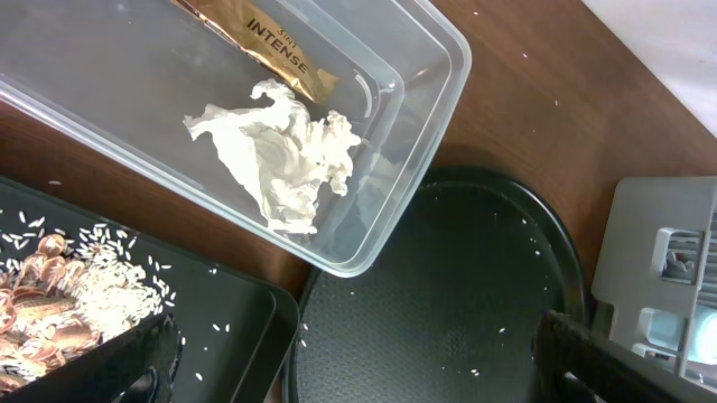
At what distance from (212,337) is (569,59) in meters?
0.503

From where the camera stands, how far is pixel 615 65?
1.611ft

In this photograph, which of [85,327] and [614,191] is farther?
[614,191]

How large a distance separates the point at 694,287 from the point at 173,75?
0.536 metres

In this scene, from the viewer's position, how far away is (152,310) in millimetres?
259

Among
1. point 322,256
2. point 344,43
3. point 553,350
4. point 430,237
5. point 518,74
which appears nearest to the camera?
point 553,350

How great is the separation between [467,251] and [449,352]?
104mm

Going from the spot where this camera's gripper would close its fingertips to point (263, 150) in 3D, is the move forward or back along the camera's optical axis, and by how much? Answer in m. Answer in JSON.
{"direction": "forward", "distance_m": 0.165}

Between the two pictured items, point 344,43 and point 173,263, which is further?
point 344,43

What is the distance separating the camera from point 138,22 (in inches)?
10.20

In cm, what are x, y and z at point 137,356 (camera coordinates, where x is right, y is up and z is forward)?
(-4.7, -3.3, 7.6)

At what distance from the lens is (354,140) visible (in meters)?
0.301

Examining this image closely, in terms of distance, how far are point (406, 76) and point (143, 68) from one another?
0.687 ft

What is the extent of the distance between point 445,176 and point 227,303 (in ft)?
0.745

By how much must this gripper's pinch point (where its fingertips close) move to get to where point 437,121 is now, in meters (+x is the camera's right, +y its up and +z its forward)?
(0.054, 0.089, 0.153)

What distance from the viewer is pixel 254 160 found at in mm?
252

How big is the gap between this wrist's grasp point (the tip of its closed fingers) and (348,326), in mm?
242

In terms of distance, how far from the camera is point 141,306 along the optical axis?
25.5 centimetres

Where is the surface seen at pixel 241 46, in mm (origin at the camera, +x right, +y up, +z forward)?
(-86, 114, 264)

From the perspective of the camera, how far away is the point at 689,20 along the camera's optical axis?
433 millimetres

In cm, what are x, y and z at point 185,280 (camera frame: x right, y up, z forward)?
(-12.9, -5.8, 26.9)

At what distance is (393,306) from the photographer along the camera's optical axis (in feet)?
1.126

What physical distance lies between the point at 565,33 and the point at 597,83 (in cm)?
8.3

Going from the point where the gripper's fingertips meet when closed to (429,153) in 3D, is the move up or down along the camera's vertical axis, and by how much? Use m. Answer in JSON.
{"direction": "up", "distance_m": 0.066}

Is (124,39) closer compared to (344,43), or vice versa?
(124,39)

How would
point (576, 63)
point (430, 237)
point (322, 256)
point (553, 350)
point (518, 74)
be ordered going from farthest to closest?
point (576, 63), point (518, 74), point (430, 237), point (322, 256), point (553, 350)

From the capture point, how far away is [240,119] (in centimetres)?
25.3
